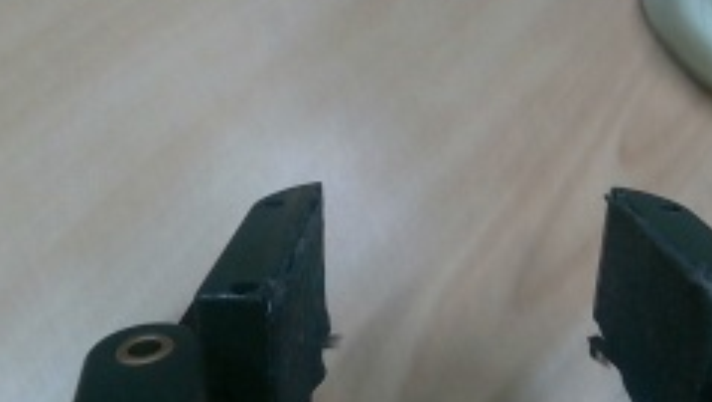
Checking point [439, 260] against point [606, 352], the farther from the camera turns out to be point [439, 260].
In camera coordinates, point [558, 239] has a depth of 5.5 inches.
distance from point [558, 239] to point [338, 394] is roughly 2.3 inches
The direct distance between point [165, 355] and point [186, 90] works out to 4.0 inches.
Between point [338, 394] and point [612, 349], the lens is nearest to point [612, 349].
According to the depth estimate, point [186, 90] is 6.2 inches from the camera.
